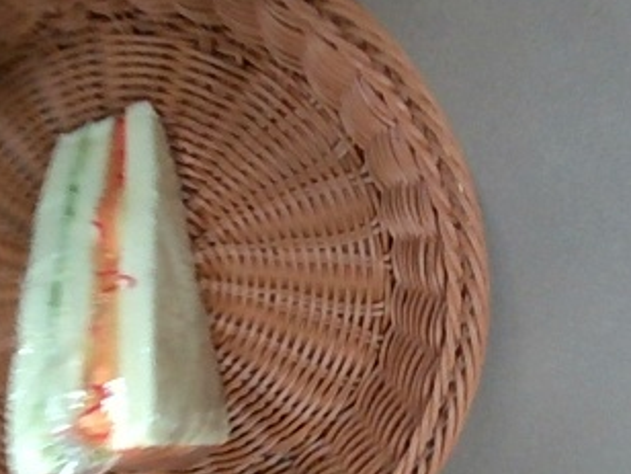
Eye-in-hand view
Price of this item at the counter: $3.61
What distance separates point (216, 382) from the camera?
333 millimeters
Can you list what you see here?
I see a wrapped sandwich, a brown woven basket and a plain grey surface.
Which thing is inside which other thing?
The sandwich is in the woven basket.
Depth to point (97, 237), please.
281 millimeters
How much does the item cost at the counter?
It costs $3.61.
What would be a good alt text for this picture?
A wrapped triangular sandwich lying in a round brown wicker basket, seen from above.
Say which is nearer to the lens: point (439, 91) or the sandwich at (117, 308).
the sandwich at (117, 308)
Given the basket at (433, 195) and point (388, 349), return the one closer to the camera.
the basket at (433, 195)
